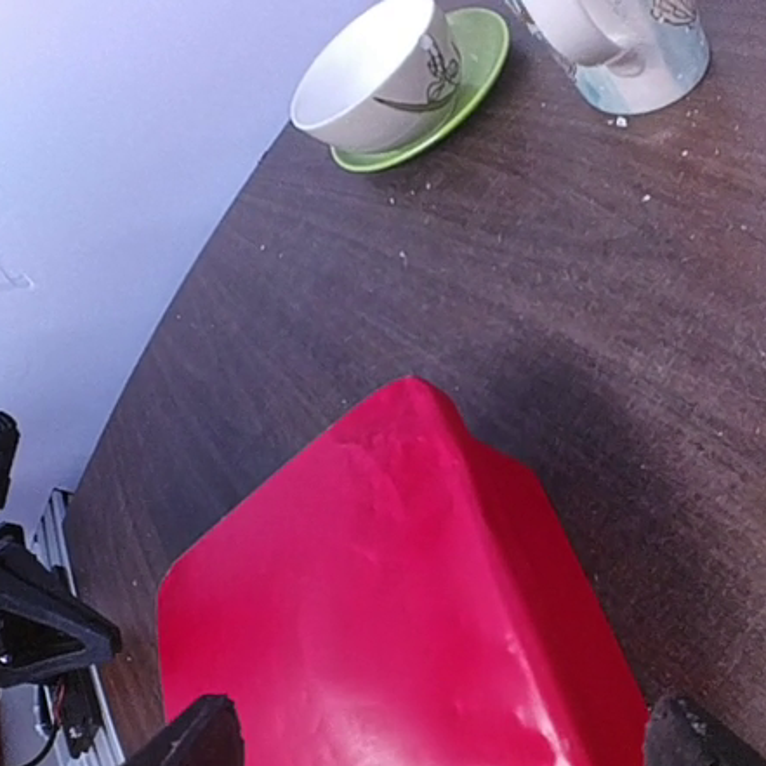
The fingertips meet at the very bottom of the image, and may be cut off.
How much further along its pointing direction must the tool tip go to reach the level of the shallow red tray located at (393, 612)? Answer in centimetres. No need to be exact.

I'd say 6 centimetres.

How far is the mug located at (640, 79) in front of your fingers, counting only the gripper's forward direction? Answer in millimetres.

Close to 213 millimetres.

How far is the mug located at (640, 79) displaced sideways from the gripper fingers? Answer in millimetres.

95 millimetres to the right to line up with the mug located at (640, 79).

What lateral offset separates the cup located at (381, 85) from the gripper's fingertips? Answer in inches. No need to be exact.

That's 1 inch to the left.

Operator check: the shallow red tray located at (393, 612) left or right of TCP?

Should be left.

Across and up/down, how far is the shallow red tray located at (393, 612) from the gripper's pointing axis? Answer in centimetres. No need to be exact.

To line the gripper up with the shallow red tray located at (393, 612) in its own frame, it should move 1 centimetre to the left and 3 centimetres down.

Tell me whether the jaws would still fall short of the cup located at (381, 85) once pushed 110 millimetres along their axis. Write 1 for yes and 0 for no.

1

